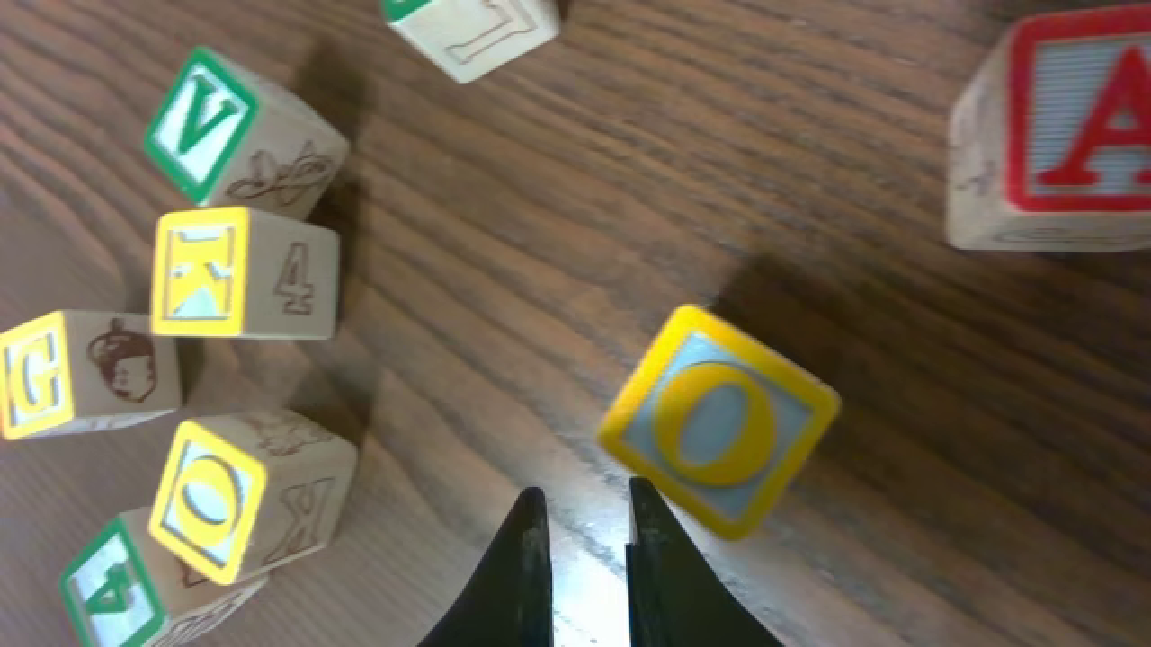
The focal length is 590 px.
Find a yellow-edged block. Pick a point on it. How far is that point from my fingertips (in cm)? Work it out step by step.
Where the fingertips would meet: pixel (568, 534), depth ≈ 9.5 cm
Yellow-edged block: pixel (258, 469), depth ≈ 12.8 cm
Forward = object depth − fingertip depth = 12.8 − 9.5 = 3.3 cm
Right of the fingertips ≈ -6.8 cm
Down from the fingertips ≈ -0.2 cm
Distance = √(forward² + right² + down²) = √(3.3² + (-6.8)² + (-0.2)²) = 7.6 cm
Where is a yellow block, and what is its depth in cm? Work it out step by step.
Pixel: (205, 234)
Edge pixels: (197, 335), (204, 209)
Span in pixels = √((204 − 197)² + (335 − 209)²) = 126 px
True span ≈ 3.0 cm
Distance from the camera = focal length × true span / span in pixels = 590 × 3.0 / 126 = 14.0 cm
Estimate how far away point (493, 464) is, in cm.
14.1
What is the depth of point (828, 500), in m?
0.12
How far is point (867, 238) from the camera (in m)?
0.12
